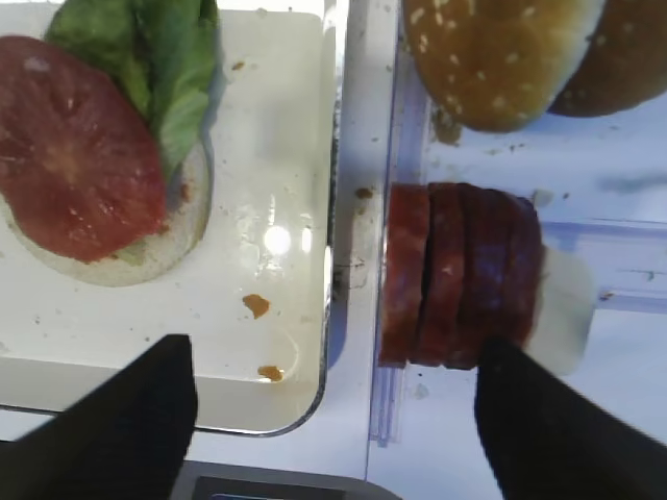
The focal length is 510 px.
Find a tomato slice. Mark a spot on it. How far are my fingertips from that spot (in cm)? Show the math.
Where the fingertips would meet: at (335, 375), depth ≈ 11.9 cm
Tomato slice: at (81, 182), depth ≈ 18.0 cm
Forward = object depth − fingertip depth = 18.0 − 11.9 = 6.1 cm
Right of the fingertips ≈ -8.9 cm
Down from the fingertips ≈ -5.1 cm
Total distance = √(forward² + right² + down²) = √(6.1² + (-8.9)² + (-5.1)²) = 11.9 cm
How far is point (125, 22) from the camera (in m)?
0.165
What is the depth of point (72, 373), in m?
0.236
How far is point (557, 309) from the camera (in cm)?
15.7
